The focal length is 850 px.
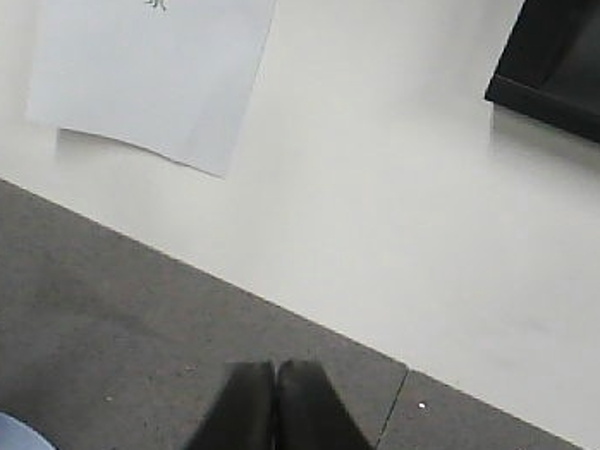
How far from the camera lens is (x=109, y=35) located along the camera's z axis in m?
0.773

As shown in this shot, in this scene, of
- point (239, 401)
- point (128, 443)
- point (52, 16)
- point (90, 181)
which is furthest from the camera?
point (90, 181)

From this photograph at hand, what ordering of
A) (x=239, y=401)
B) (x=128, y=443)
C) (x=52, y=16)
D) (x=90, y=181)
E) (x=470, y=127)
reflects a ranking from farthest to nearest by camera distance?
(x=90, y=181), (x=52, y=16), (x=470, y=127), (x=128, y=443), (x=239, y=401)

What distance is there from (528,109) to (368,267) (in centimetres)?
24.1

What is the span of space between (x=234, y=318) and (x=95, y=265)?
0.493ft

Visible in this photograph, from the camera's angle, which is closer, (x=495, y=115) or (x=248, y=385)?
(x=248, y=385)

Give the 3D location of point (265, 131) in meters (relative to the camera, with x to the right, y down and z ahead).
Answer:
(-0.031, -0.087, 0.783)

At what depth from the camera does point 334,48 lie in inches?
28.61

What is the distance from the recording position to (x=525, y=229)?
73.8 centimetres

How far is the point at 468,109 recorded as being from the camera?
2.331ft

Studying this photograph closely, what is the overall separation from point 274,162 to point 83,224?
234mm

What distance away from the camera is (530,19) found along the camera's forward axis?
0.600 meters

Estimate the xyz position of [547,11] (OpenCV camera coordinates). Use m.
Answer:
(0.172, -0.149, 0.593)

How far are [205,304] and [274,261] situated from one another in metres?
0.080

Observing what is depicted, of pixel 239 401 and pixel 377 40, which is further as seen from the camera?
pixel 377 40

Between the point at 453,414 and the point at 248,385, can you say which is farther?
the point at 453,414

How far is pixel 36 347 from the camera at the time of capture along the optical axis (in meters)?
0.730

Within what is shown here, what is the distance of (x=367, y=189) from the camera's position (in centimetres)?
77.3

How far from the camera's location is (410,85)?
71.8 cm

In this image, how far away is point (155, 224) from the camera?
86.8 cm

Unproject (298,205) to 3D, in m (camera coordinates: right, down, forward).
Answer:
(-0.001, -0.019, 0.805)

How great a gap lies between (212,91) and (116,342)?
244 millimetres

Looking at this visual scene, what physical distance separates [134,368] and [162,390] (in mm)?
35
